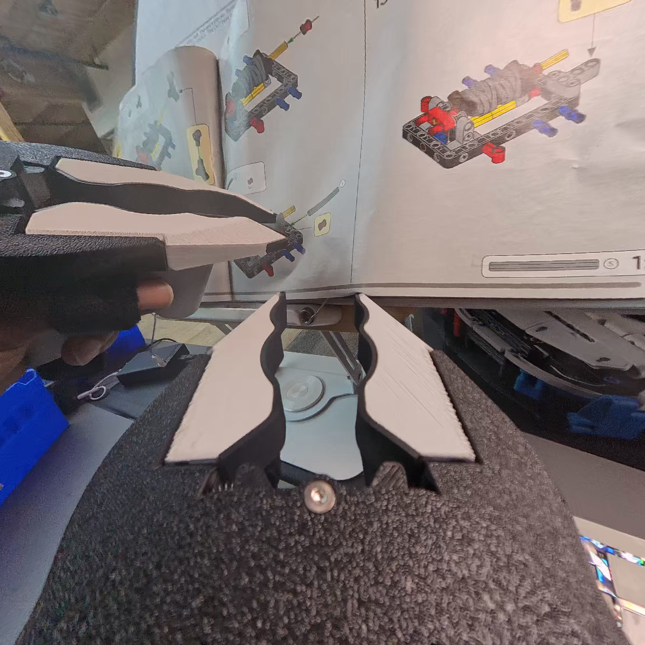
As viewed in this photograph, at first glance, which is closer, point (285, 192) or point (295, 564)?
point (295, 564)

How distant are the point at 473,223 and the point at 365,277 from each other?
2.27 inches

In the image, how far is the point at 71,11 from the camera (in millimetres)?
3266

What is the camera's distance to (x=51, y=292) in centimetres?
10.2

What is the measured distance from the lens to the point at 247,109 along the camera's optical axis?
0.191m

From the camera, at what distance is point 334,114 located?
160 mm

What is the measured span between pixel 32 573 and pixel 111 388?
300 millimetres

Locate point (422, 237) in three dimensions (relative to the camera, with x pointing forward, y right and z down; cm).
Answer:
(13.9, 5.1, -4.4)

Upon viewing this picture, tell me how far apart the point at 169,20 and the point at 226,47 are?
0.120 meters

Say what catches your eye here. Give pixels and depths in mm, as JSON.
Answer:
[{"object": "black power brick", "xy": [157, 361], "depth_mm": 485}]

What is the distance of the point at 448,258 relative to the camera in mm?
133

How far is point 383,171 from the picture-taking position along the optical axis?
0.149 meters

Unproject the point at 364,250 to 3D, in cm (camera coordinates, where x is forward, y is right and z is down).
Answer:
(15.6, 2.4, -4.1)

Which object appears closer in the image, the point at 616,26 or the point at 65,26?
the point at 616,26

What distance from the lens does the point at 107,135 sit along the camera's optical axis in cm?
457.7

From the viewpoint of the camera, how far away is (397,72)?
0.141 m

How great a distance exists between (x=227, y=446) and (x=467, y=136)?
16.1 centimetres

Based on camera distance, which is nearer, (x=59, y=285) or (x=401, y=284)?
(x=59, y=285)
